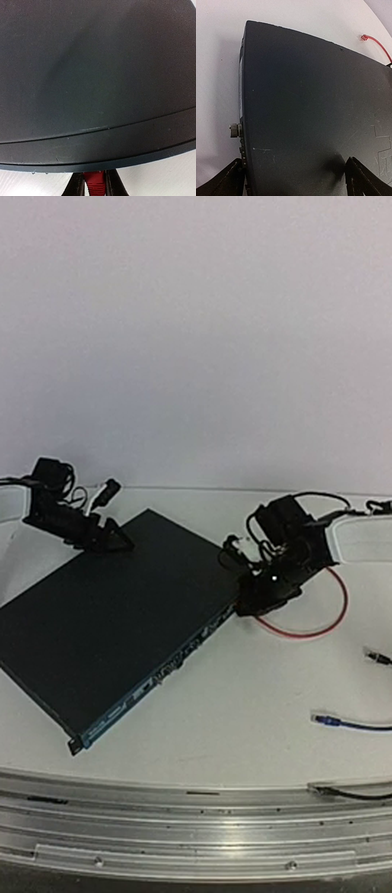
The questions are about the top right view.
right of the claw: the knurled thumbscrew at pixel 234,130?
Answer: No
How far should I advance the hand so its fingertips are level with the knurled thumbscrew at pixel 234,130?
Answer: 0.6 cm from the fingertips.
